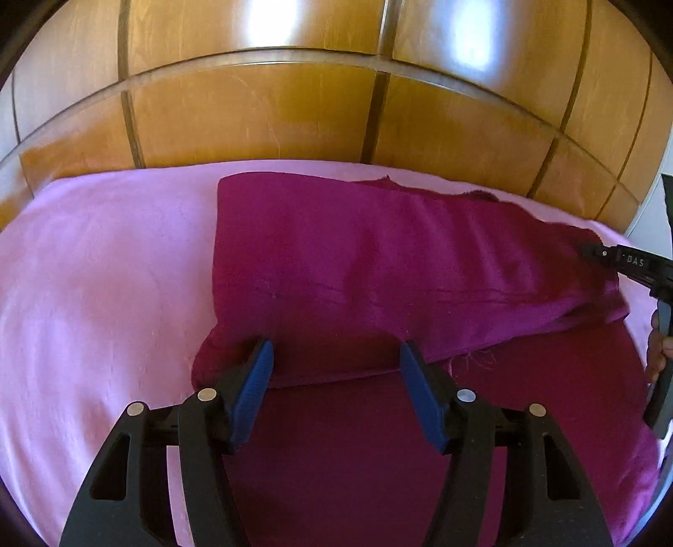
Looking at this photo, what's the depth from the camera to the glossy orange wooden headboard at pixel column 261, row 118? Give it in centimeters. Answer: approx. 30.3 centimetres
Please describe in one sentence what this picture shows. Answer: A folded dark magenta cloth lies on a pale pink covering in front of a curved, glossy wooden panel, with black gripper fingers with blue pads in the foreground and part of a hand with another black device at the right edge.
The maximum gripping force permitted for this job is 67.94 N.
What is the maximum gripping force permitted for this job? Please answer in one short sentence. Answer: The maximum permitted gripping force is 67.94 N.
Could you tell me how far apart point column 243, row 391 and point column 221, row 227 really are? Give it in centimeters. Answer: approx. 11.4 centimetres
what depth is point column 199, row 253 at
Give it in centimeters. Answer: approx. 18.4 centimetres
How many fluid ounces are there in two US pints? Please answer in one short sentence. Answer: There are 32 US fluid ounces in two US pints.
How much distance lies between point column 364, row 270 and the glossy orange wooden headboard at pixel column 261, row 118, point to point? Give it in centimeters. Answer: approx. 29.7 centimetres
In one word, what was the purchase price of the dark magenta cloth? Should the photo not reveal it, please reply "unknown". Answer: Unknown
